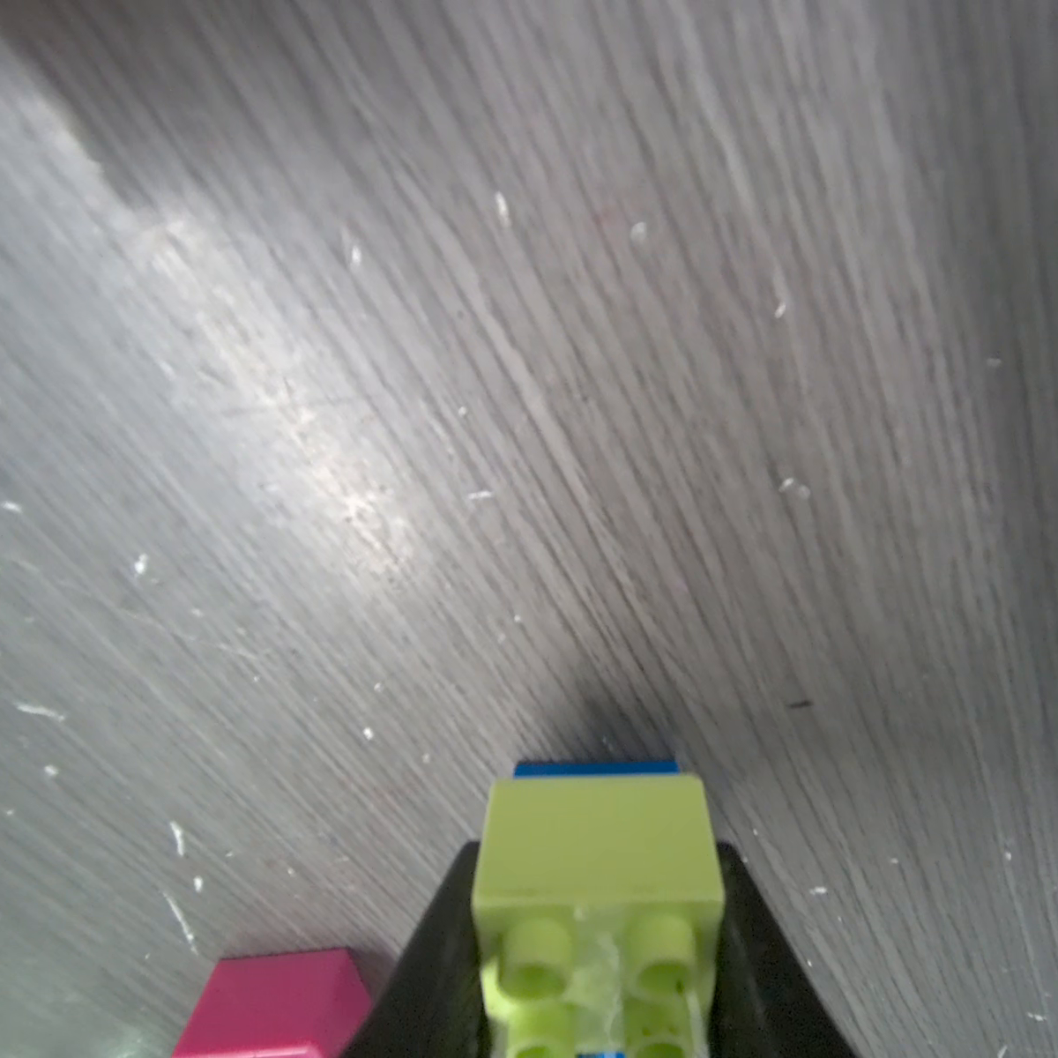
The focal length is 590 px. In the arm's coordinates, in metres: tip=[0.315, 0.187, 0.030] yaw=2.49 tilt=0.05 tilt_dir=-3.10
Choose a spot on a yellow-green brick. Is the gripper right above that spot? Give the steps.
Yellow-green brick: pixel (600, 897)
Where the gripper would land: (617, 872)
Error right in the image: about -0.003 m
Error up in the image: about 0.017 m (as if seen from straight overhead; perspective puts the point's pixel below the landing spot)
Image right, in the arm's axes = (cos(yaw), sin(yaw)) = (cos(2.49), sin(2.49)) = (-0.795, 0.606)
Image up, in the arm's axes = (-sin(yaw), cos(yaw)) = (-0.606, -0.795)
Move = error right * image right + error up * image up = -0.003 * (-0.795, 0.606) + 0.017 * (-0.606, -0.795) = (-0.008, -0.015) m
Target = tip + move = (0.315, 0.187) + (-0.008, -0.015) = (0.307, 0.172) m
Length of the move = sqrt((-0.008)^2 + (-0.015)^2) = 0.017 m
Lined up (within 0.02 m)? 0.017 < 0.02, so yes
